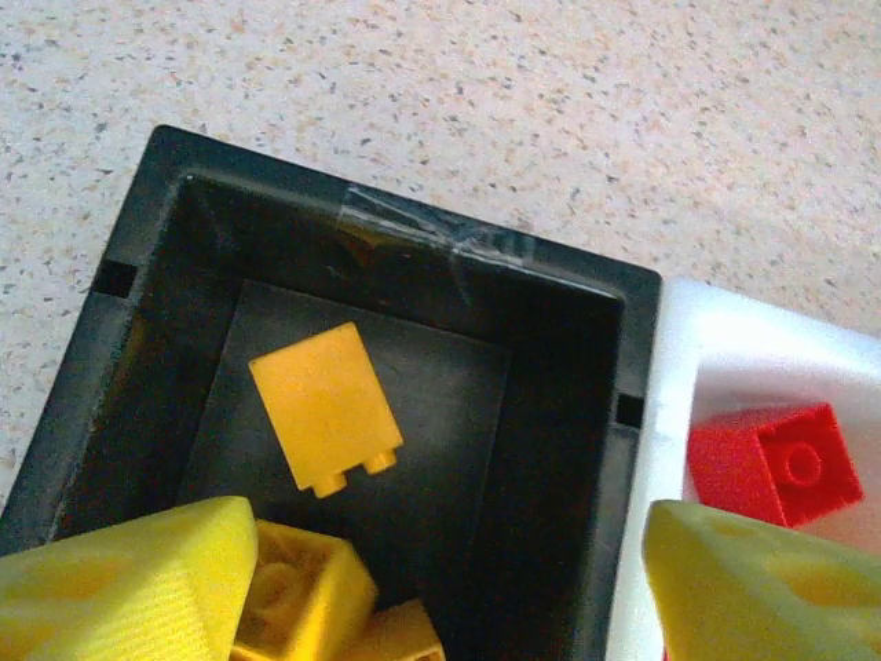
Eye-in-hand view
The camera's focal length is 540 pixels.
Which direction, right or left, gets the red brick at 778,460 over to the black bin at 628,360?
[a] left
[b] right
[a]
Suppose the gripper extends 0.03 m forward. Do the fingertips end up beyond the point level with the red brick at 778,460?
[a] No
[b] Yes
[a]
Is the white bin at 688,346 located left or right of the gripper in the camera view?
[a] left
[b] right
[b]
In this photo, would you say the red brick at 778,460 is down or up from the white bin at 688,346?
[a] up
[b] down
[b]
Hey, if I nudge the gripper 0.06 m forward, are the fingertips going to end up short of the white bin at 688,346?
[a] No
[b] Yes
[a]
